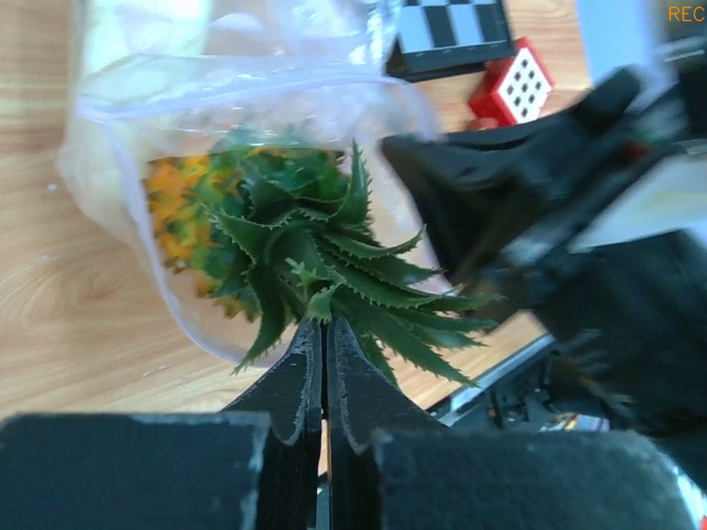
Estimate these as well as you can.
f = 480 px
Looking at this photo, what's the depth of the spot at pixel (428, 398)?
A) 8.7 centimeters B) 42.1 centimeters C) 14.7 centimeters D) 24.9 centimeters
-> B
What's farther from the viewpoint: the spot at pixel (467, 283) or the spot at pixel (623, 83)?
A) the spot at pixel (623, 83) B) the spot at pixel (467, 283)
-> B
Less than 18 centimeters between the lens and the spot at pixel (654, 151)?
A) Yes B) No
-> A
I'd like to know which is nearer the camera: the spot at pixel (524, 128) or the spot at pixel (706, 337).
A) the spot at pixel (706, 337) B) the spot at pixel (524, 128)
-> A
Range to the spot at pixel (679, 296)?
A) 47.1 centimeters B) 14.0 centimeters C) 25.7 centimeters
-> B
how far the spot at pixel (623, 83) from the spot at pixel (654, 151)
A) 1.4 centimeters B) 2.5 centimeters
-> B
